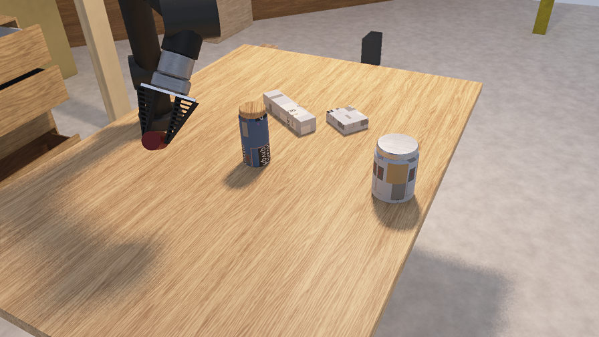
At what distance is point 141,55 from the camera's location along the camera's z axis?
3.614 feet

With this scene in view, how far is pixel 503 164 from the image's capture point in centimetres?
232.7

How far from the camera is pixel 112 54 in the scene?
8.132 ft

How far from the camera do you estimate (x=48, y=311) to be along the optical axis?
0.750 metres

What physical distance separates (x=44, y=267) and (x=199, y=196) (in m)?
0.312

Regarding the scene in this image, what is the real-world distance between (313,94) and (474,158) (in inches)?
52.17

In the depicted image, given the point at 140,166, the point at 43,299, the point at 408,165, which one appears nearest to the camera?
the point at 43,299

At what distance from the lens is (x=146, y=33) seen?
105.9 centimetres

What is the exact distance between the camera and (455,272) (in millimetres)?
1755

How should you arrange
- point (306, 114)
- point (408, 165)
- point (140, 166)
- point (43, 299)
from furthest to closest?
point (306, 114)
point (140, 166)
point (408, 165)
point (43, 299)

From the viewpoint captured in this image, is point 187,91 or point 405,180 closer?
point 187,91

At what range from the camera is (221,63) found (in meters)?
1.592

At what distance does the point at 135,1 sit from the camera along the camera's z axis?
38.87 inches

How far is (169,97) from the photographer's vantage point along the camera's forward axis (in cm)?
122.2

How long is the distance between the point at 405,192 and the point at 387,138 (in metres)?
0.113

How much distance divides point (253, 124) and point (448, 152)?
46.5 cm

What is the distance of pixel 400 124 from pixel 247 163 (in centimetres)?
42.5

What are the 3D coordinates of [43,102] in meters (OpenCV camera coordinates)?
(-1.008, -0.260, 1.837)

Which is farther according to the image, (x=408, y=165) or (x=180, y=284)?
(x=408, y=165)

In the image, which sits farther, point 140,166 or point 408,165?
point 140,166

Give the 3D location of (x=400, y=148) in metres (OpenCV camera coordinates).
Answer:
(0.194, -0.039, 0.899)

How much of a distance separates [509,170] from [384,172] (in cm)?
162.5

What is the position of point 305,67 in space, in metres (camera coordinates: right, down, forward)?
(0.021, -0.333, 1.544)
